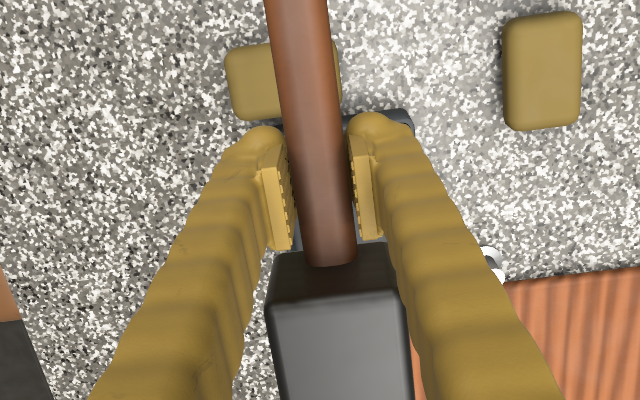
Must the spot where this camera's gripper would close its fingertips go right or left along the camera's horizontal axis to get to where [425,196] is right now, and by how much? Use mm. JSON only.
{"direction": "right", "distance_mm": 29}

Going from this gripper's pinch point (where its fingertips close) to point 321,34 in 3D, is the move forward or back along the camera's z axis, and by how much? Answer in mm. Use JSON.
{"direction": "back", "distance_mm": 36}

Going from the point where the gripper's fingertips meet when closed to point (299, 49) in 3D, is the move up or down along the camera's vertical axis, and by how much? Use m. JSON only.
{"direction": "up", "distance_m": 0.040}

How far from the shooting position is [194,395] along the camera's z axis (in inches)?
4.08

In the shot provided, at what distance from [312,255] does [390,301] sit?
0.04 m

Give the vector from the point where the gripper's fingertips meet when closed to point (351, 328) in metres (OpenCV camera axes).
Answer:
(0.011, 0.058, -0.028)

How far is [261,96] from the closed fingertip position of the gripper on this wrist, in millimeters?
357

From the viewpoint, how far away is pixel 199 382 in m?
0.11

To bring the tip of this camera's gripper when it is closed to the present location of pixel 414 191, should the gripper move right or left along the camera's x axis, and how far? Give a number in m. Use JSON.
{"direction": "right", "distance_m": 0.027}

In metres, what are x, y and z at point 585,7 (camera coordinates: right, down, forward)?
(0.267, -0.194, 0.577)

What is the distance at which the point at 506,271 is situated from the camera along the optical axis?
27.31 inches

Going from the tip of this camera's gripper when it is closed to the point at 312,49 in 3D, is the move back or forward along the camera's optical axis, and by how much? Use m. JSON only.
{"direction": "back", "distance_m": 0.035}

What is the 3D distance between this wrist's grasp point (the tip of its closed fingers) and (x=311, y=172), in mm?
21

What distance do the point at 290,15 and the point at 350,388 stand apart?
0.14 m

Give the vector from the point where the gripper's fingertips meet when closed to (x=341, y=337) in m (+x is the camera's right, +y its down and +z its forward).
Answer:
(0.007, 0.061, -0.027)

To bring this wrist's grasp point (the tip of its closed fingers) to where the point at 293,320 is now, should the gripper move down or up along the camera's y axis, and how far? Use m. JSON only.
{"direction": "down", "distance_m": 0.055}

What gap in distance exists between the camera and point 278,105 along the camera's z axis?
57.7cm

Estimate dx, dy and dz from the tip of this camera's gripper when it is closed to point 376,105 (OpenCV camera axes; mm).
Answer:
(60, -90, 384)

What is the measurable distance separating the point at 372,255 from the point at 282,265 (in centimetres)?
3.7

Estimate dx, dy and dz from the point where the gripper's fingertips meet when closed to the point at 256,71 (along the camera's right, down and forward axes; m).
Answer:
(-0.063, -0.115, 0.331)
